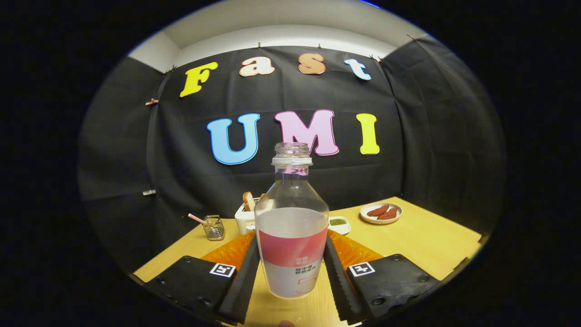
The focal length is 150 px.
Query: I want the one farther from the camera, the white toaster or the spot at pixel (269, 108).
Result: the spot at pixel (269, 108)
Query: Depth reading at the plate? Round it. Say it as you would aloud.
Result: fifty-six centimetres
